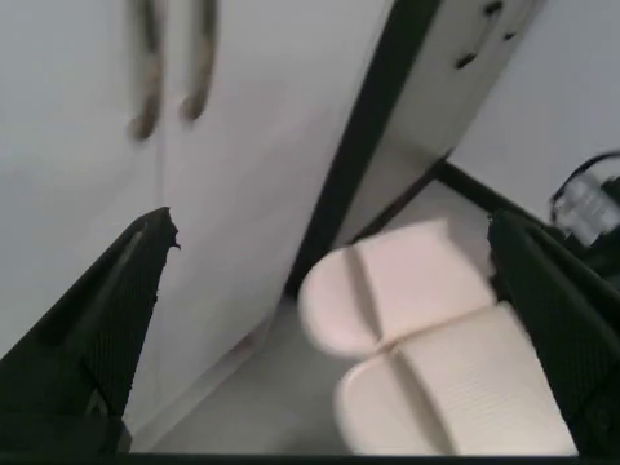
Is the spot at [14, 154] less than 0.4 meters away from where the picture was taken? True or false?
True
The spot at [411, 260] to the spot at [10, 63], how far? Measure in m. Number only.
0.293
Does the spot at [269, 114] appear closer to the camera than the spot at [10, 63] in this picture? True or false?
False
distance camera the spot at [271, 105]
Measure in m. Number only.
0.329
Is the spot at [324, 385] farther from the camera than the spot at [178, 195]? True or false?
True
